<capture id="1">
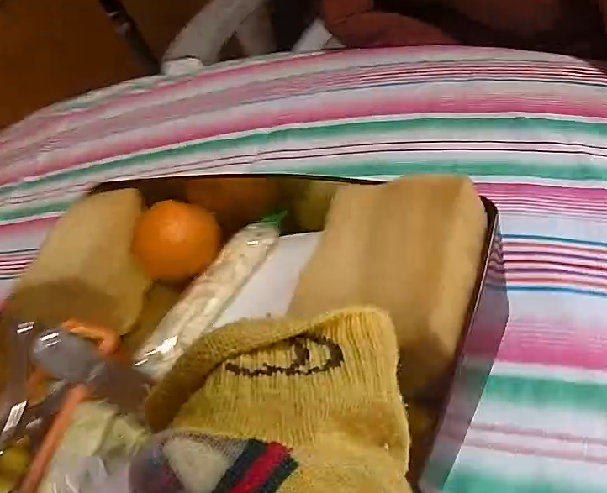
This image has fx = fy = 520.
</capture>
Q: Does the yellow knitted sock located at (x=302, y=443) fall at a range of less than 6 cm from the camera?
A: Nope
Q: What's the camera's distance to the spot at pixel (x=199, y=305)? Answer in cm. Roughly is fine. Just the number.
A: 24
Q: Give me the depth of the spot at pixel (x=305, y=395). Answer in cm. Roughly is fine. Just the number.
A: 9
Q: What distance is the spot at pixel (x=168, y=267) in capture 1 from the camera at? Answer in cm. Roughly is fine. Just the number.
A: 29
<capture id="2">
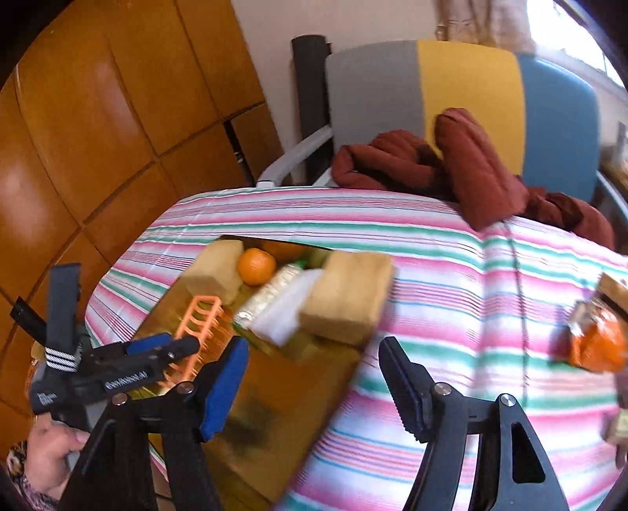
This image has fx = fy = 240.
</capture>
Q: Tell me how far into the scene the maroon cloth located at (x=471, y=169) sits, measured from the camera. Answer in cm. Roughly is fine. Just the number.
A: 28
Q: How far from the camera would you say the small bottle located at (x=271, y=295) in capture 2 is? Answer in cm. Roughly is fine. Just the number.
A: 26
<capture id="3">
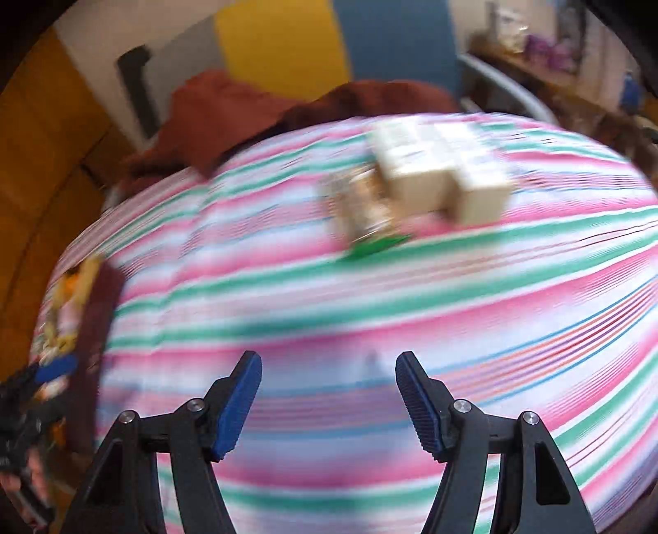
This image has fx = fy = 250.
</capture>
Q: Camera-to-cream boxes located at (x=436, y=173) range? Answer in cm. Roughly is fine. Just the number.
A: 17
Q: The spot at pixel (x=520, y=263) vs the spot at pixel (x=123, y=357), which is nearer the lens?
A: spot at pixel (x=520, y=263)
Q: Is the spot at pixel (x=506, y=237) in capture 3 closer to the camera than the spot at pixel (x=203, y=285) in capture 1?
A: Yep
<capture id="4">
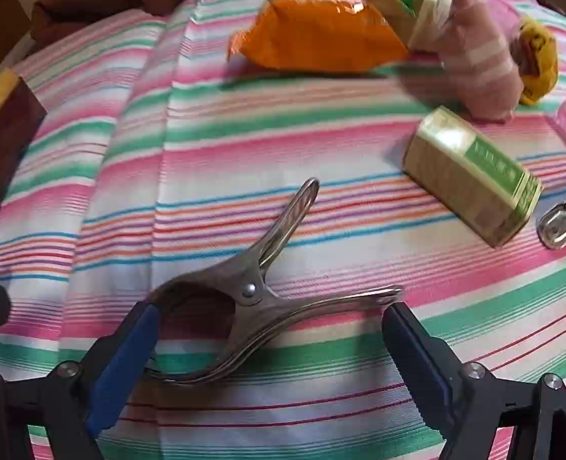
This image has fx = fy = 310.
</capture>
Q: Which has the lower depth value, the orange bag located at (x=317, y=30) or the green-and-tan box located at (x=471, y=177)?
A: green-and-tan box
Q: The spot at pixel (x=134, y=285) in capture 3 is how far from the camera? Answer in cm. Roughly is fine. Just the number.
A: 26
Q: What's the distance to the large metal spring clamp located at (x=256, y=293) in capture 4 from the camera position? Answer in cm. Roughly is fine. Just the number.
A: 12
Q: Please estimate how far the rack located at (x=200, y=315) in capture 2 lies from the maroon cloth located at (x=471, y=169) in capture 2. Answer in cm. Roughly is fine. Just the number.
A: 44
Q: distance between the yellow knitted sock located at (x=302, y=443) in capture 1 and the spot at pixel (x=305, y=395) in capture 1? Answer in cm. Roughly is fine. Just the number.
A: 1
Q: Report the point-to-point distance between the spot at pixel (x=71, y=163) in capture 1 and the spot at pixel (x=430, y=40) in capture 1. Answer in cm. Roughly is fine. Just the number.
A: 36
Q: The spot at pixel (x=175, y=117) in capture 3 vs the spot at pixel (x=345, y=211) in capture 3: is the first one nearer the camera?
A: Nope
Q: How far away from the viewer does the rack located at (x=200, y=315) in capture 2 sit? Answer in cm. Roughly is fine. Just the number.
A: 29
